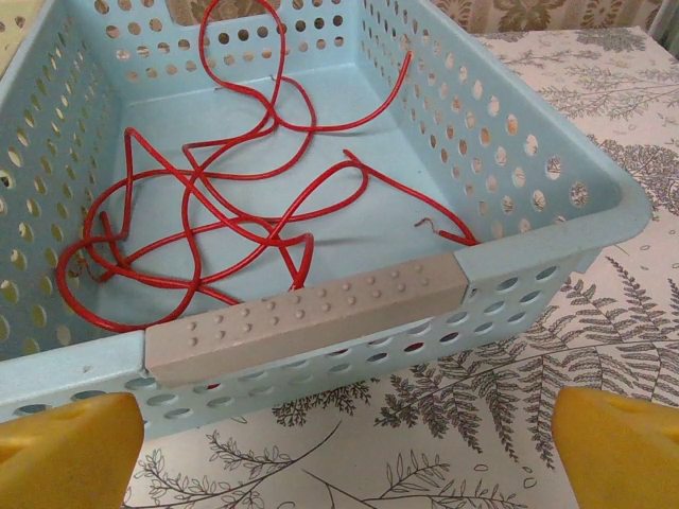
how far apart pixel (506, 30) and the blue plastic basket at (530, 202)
32.0 cm
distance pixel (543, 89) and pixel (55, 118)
32.7 cm
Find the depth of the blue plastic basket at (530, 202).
16.7 cm
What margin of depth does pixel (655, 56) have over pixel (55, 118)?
13.4 cm
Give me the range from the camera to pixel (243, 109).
31.0 cm
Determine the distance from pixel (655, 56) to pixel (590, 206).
31.5 cm
